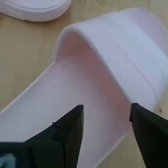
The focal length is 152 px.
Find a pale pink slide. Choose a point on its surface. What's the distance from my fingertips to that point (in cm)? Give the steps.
Where the fingertips would meet: at (107, 110), depth ≈ 10.9 cm
Pale pink slide: at (96, 70), depth ≈ 15.5 cm
Forward = object depth - fingertip depth = 15.5 - 10.9 = 4.6 cm
Right of the fingertips ≈ -0.6 cm
Down from the fingertips ≈ -3.3 cm
Distance = sqrt(forward^2 + right^2 + down^2) = sqrt(4.6^2 + (-0.6)^2 + (-3.3)^2) = 5.7 cm
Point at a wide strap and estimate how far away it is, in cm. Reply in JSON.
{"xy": [138, 42], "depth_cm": 13.1}
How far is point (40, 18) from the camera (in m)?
0.173
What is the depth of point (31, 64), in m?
0.158
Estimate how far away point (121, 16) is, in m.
0.141
